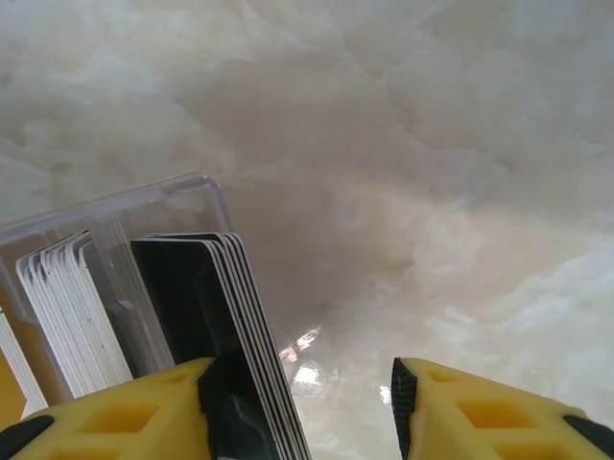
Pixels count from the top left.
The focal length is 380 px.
point column 62, row 210 depth (from camera): 0.146 metres.
point column 306, row 113 depth (from camera): 0.135 metres.
point column 294, row 173 depth (from camera): 0.140 metres.
